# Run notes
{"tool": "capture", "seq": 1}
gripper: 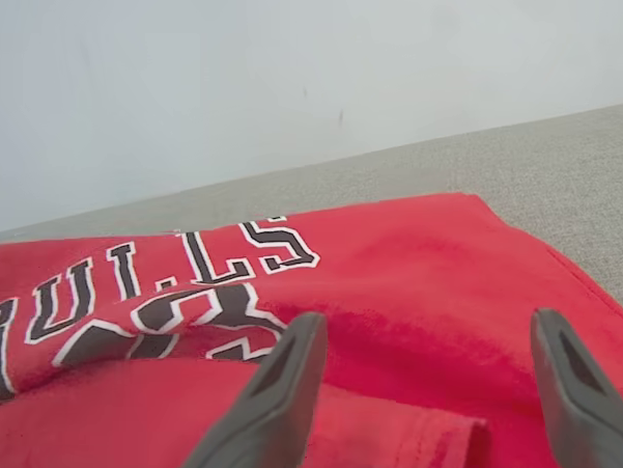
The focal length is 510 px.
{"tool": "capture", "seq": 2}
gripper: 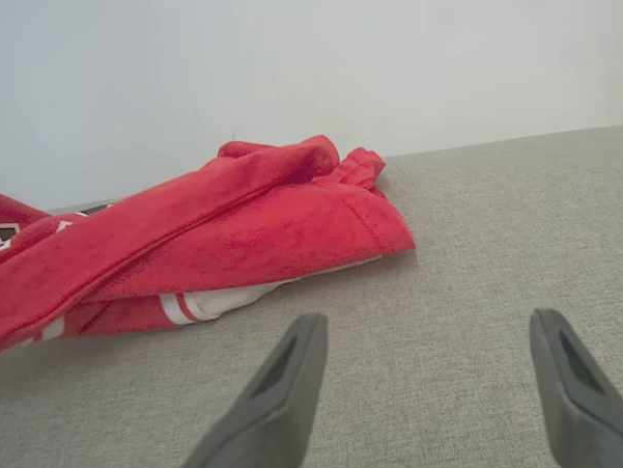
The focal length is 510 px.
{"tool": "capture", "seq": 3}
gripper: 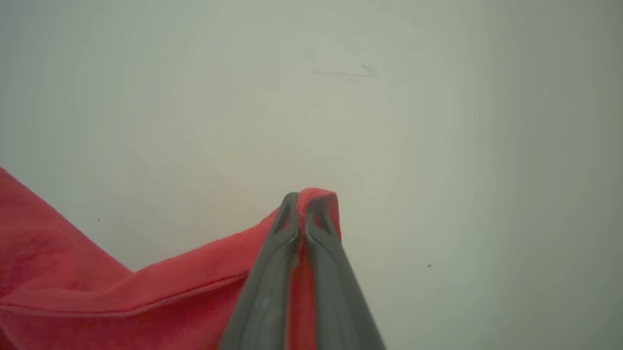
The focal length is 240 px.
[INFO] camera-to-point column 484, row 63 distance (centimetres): 37
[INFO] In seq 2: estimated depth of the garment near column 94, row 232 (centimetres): 28
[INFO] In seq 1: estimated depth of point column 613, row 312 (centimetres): 18
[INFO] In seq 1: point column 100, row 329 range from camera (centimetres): 22
